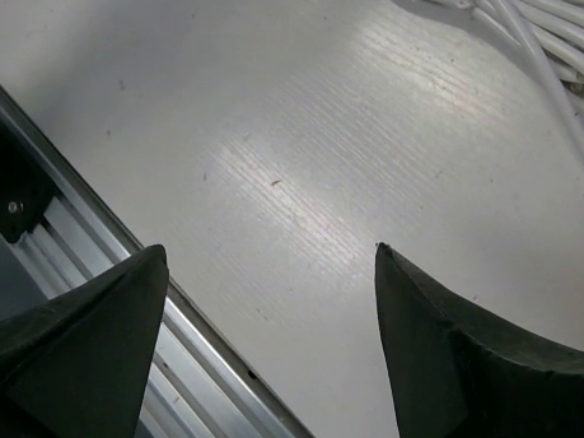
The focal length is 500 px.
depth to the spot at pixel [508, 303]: 28.3 centimetres
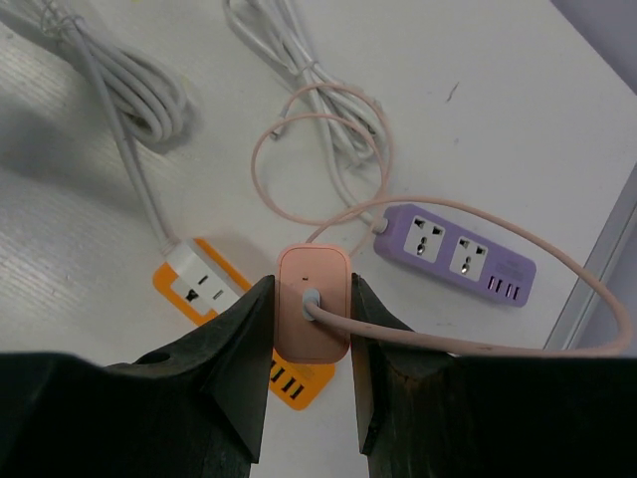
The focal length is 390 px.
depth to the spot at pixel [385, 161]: 36.7 centimetres
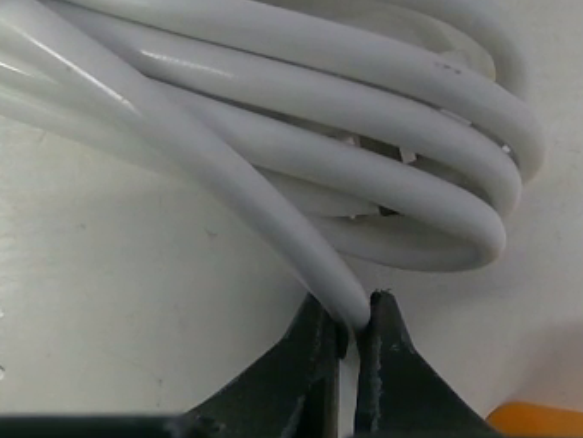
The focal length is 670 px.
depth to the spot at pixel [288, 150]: 11.2 centimetres
